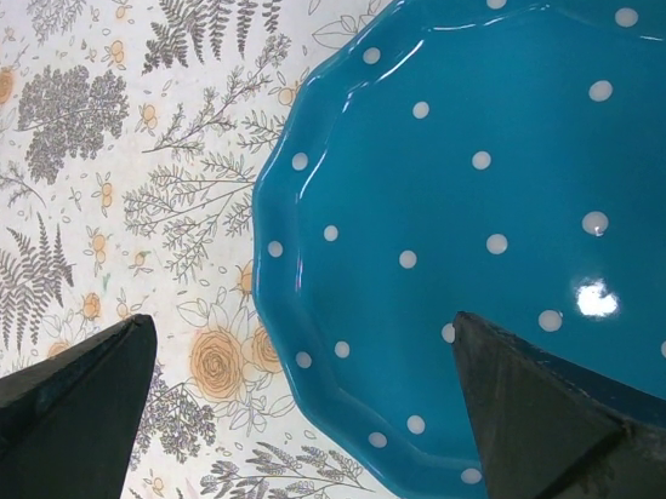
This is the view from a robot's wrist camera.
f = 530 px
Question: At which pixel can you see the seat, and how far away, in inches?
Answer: I don't see any seat in this image.

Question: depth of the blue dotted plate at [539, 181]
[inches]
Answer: 7.6 in

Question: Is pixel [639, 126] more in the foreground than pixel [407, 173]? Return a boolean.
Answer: true

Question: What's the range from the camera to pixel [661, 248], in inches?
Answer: 6.8 in

